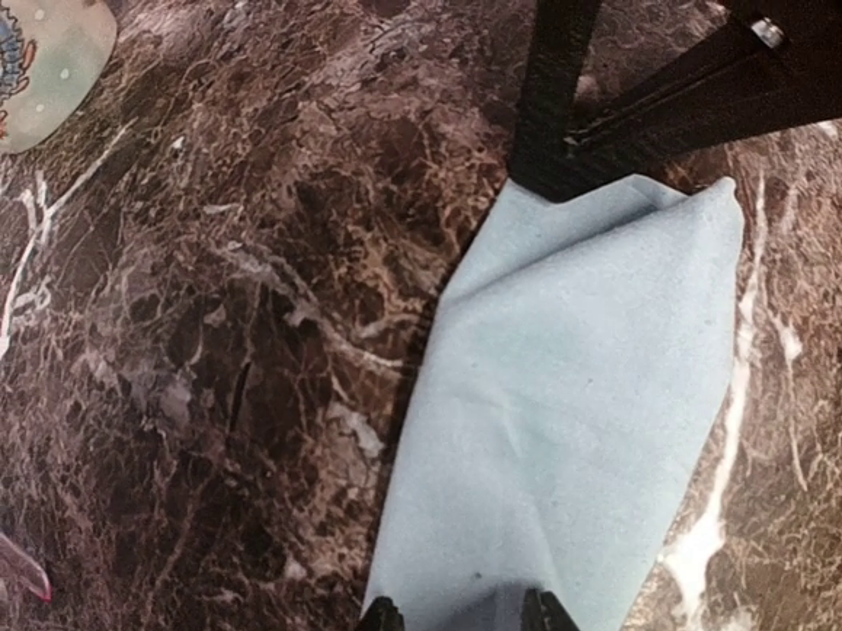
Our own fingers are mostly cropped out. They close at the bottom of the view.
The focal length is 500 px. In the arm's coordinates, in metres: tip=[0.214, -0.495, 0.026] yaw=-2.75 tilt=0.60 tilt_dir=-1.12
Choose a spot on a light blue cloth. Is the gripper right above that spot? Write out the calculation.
Light blue cloth: at (570, 391)
Where the gripper would land: (465, 605)
Gap right in the picture ≈ 0.022 m
Gap up in the picture ≈ 0.046 m
Picture right, in the arm's axes = (cos(yaw), sin(yaw)) = (cos(-2.75), sin(-2.75)) = (-0.924, -0.382)
Picture up, in the arm's axes = (-sin(yaw), cos(yaw)) = (0.382, -0.924)
Move = gap right · picture right + gap up · picture up = 0.022 · (-0.924, -0.382) + 0.046 · (0.382, -0.924) = (-0.003, -0.051) m
Goal = tip + move = (0.214, -0.495) + (-0.003, -0.051) = (0.211, -0.546) m
Distance to move = √((-0.003)² + (-0.051)²) = 0.051 m
Lined up (within 0.02 m)? 0.051 ≥ 0.02, so no
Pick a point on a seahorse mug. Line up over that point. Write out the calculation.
Seahorse mug: at (63, 57)
Where the gripper would land: (465, 605)
Gap right in the picture ≈ -0.135 m
Gap up in the picture ≈ 0.158 m
Picture right, in the arm's axes = (cos(yaw), sin(yaw)) = (cos(-2.75), sin(-2.75)) = (-0.924, -0.382)
Picture up, in the arm's axes = (-sin(yaw), cos(yaw)) = (0.382, -0.924)
Move = gap right · picture right + gap up · picture up = -0.135 · (-0.924, -0.382) + 0.158 · (0.382, -0.924) = (0.185, -0.094) m
Goal = tip + move = (0.214, -0.495) + (0.185, -0.094) = (0.399, -0.589) m
Distance to move = √(0.185² + (-0.094)²) = 0.208 m
Lined up before the move (within 0.02 m)? 0.208 ≥ 0.02, so no
